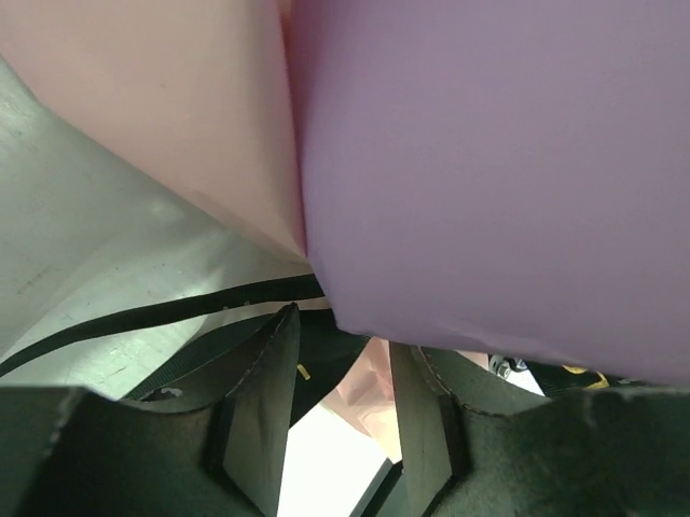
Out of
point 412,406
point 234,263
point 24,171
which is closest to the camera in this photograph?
point 412,406

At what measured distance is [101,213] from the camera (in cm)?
13.0

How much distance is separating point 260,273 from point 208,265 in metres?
0.025

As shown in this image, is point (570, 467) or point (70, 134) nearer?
point (570, 467)

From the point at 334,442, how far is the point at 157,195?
0.188 meters

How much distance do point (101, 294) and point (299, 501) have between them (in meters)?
0.183

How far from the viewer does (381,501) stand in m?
0.335

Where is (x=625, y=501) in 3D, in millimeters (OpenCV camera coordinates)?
(19, 16, 29)

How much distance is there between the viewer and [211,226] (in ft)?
0.520

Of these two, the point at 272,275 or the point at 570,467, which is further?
the point at 272,275

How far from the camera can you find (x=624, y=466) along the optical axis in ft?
0.099

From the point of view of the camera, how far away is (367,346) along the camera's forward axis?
171 millimetres

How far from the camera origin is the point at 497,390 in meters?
0.075

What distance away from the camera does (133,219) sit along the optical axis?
13.7 cm

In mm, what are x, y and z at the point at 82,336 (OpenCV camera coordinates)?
(-84, 22, 132)

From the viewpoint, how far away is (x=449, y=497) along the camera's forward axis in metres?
0.068

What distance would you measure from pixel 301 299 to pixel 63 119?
0.290ft
